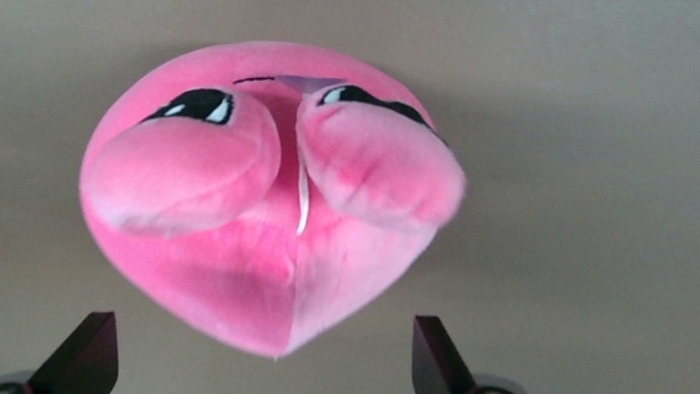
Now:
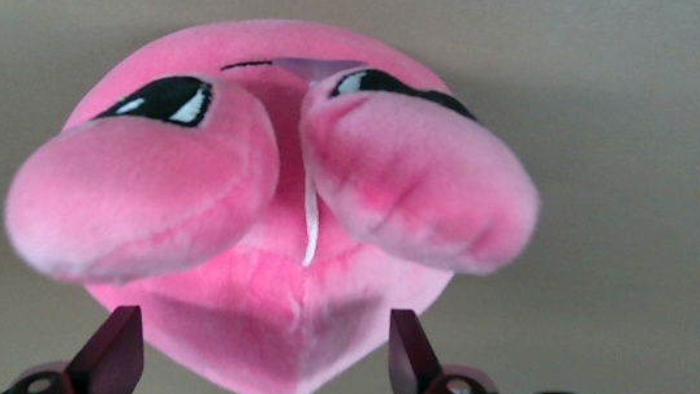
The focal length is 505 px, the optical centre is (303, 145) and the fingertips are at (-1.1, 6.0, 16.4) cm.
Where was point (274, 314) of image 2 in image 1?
[273, 273]
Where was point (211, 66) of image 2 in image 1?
[226, 81]
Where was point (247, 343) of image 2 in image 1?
[251, 299]
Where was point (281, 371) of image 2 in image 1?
[278, 320]
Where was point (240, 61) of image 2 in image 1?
[248, 77]
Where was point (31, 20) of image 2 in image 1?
[61, 36]
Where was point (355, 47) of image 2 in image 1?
[340, 66]
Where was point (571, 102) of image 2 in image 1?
[527, 112]
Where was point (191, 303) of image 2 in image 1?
[208, 266]
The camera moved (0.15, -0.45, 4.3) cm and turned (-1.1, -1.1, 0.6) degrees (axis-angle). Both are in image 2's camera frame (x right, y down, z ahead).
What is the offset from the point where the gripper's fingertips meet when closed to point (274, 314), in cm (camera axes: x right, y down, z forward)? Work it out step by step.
In image 1: (273, 273)
Lens distortion: small
Without the rotation = (273, 273) rotated by (1.1, 1.1, -0.6) degrees = (284, 263)
Disparity in y = 263 - 314 = -51 px
Pixels from centre = 263 - 145 = 118 px
Depth = (focal length * move down - pixels from centre * move ahead) / disparity = (505 * (-0.45) - 118 * 4.3) / (-51) = (-227.25 - 507.4) / (-51) = -734.65 / (-51) = 14.4 cm
Right of the camera = (x - centre x) * depth / focal length = (274 - 303) * 14.4 / 505 = -0.8 cm
Down from the camera = (y - centre y) * depth / focal length = (314 - 145) * 14.4 / 505 = 4.8 cm
Offset = (right, down, depth) - fingertips = (-0.8, 4.8, 14.4) - (-1.1, 6.0, 16.4) = (0.3, -1.2, -2.0) cm
Is that point where the fingertips would close? maybe
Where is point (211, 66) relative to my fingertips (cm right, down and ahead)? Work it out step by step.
In image 1: (226, 81)
Lens distortion: small
Without the rotation = (226, 81) rotated by (1.1, 1.1, -0.6) degrees = (235, 72)
Disparity in x = 235 - 211 = 24 px
Pixels from centre = 235 - 303 = -68 px
Depth = (focal length * move right - pixels from centre * move ahead) / disparity = (505 * 0.15 - (-68) * 4.3) / 24 = (75.75 - (-292.4)) / 24 = 368.15 / 24 = 15.3 cm
Right of the camera = (x - centre x) * depth / focal length = (211 - 303) * 15.3 / 505 = -2.8 cm
Down from the camera = (y - centre y) * depth / focal length = (66 - 145) * 15.3 / 505 = -2.4 cm
Offset = (right, down, depth) - fingertips = (-2.8, -2.4, 15.3) - (-1.1, 6.0, 16.4) = (-1.7, -8.4, -1.1) cm
Is that point where the fingertips would close? no
